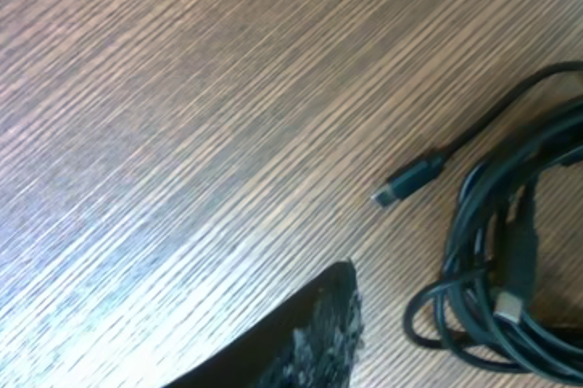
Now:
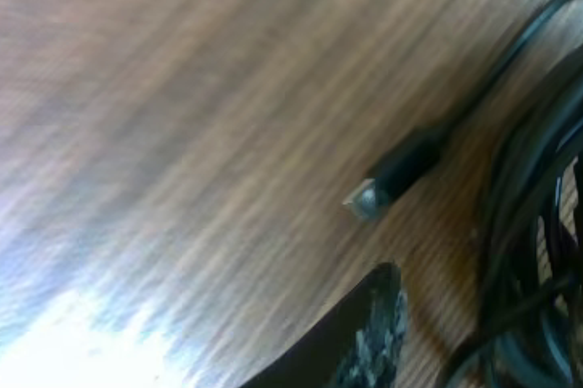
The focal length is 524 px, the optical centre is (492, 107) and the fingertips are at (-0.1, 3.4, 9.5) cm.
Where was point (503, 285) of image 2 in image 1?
[451, 269]
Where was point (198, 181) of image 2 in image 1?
[285, 168]
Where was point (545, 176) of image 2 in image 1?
[492, 203]
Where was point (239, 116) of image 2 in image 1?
[314, 132]
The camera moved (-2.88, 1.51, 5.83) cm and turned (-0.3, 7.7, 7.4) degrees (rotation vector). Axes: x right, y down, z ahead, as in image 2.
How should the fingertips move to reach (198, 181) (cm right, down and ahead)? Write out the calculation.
Same point in image 1: (285, 168)
Lens distortion: small
Without the rotation = (285, 168) rotated by (0.3, -7.7, -7.4) degrees = (209, 202)
Parallax in y = 202 - 181 = 21 px
Pixels from centre = 202 - 107 = 95 px
Depth = (focal length * move down - pixels from centre * move ahead) / parallax = (524 * 1.51 - 95 * 5.83) / 21 = (791.24 - 553.85) / 21 = 237.39 / 21 = 11.3 cm
Right of the camera = (x - centre x) * depth / focal length = (198 - 492) * 11.3 / 524 = -6.3 cm
Down from the camera = (y - centre y) * depth / focal length = (181 - 107) * 11.3 / 524 = 1.6 cm
Offset = (right, down, depth) - fingertips = (-6.3, 1.6, 11.3) - (-0.1, 3.4, 9.5) = (-6.2, -1.8, 1.8) cm
Between the fingers? no
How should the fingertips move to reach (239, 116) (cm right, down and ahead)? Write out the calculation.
Same point in image 1: (314, 132)
Lens distortion: small
Without the rotation = (314, 132) rotated by (0.3, -7.7, -7.4) degrees = (236, 159)
Parallax in y = 159 - 116 = 43 px
Pixels from centre = 159 - 107 = 52 px
Depth = (focal length * move down - pixels from centre * move ahead) / parallax = (524 * 1.51 - 52 * 5.83) / 43 = (791.24 - 303.16) / 43 = 488.08 / 43 = 11.4 cm
Right of the camera = (x - centre x) * depth / focal length = (239 - 492) * 11.4 / 524 = -5.5 cm
Down from the camera = (y - centre y) * depth / focal length = (116 - 107) * 11.4 / 524 = 0.2 cm
Offset = (right, down, depth) - fingertips = (-5.5, 0.2, 11.4) - (-0.1, 3.4, 9.5) = (-5.4, -3.2, 1.9) cm
Between the fingers? no
